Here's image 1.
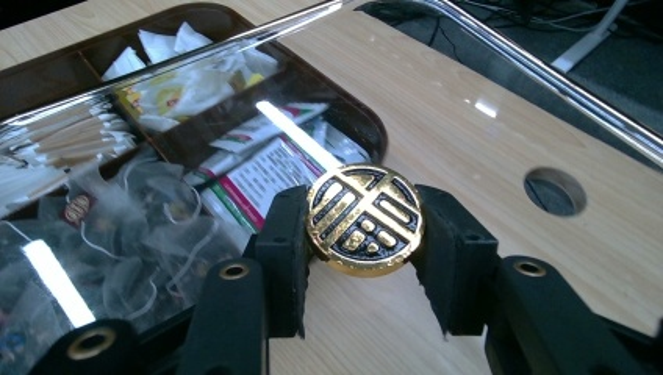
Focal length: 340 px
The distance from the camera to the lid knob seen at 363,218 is 9 centimeters.
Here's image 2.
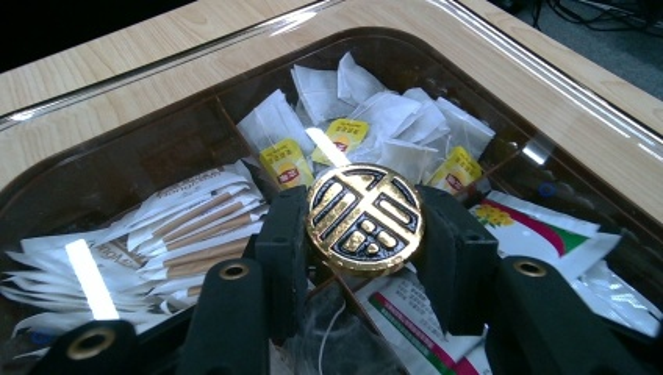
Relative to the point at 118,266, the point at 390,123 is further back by 3 centimeters.
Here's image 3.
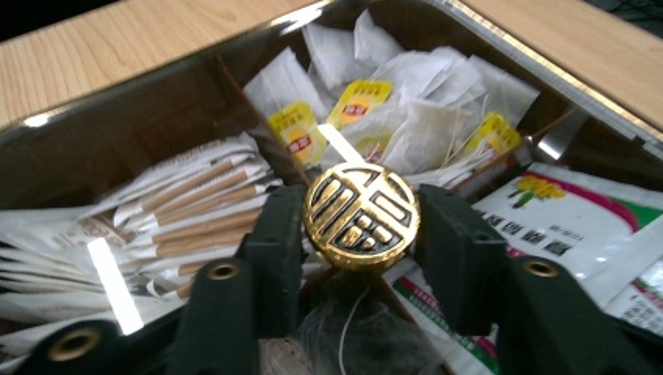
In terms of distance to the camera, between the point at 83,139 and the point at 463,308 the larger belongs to the point at 83,139.
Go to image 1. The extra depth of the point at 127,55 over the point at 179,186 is 8 centimeters.
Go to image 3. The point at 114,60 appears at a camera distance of 26 centimeters.
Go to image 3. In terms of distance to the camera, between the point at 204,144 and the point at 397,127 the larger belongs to the point at 204,144.
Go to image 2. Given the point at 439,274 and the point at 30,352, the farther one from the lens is the point at 30,352.
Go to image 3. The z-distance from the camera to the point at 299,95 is 18 centimeters.
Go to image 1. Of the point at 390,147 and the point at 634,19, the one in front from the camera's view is the point at 390,147.
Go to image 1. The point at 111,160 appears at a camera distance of 22 centimeters.
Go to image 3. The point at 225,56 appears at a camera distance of 17 centimeters.
